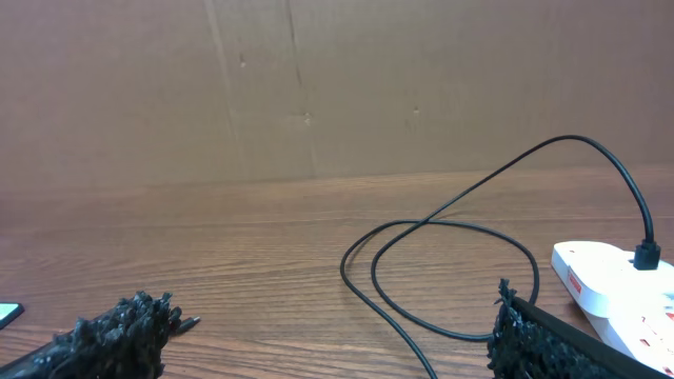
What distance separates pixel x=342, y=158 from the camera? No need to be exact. 25 inches
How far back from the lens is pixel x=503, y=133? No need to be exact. 22 inches
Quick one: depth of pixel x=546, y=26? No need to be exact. 20 inches
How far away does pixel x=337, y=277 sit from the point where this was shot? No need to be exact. 15 inches
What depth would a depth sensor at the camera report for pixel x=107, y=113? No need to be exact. 27 inches
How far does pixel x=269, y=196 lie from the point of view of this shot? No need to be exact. 24 inches
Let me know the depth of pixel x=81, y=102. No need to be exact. 27 inches
